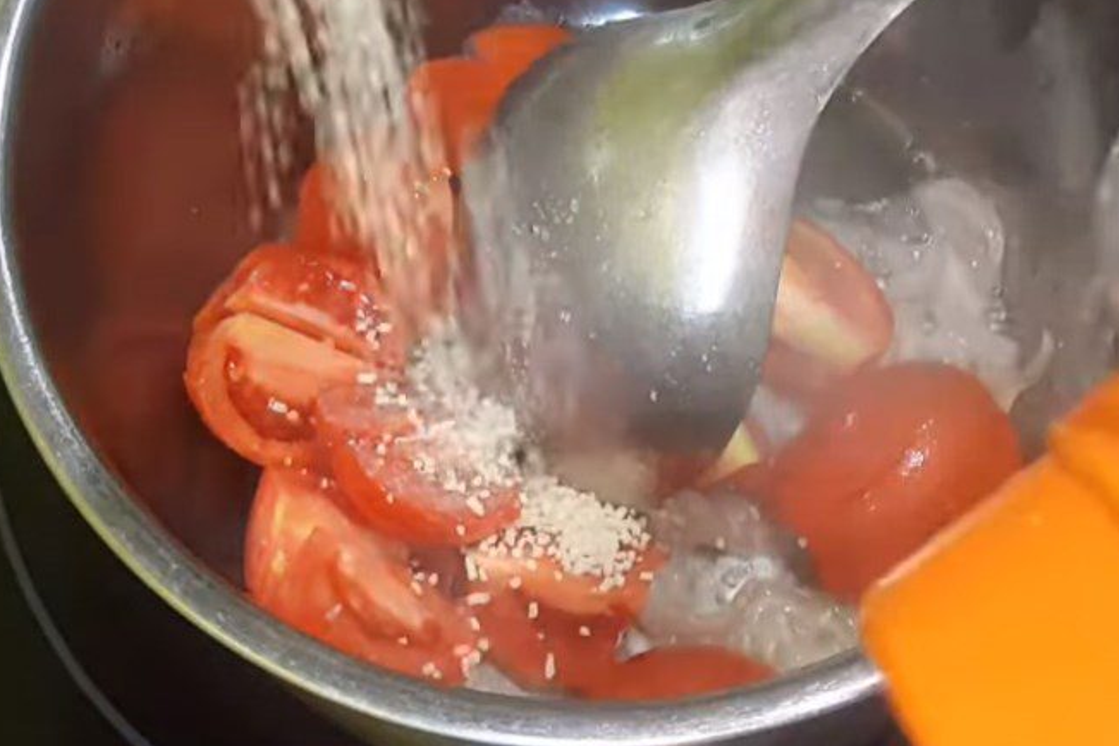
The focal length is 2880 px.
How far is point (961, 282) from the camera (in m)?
0.54
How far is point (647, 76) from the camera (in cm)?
49.1
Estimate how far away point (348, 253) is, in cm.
53.5
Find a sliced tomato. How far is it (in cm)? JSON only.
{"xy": [889, 468], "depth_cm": 49.1}
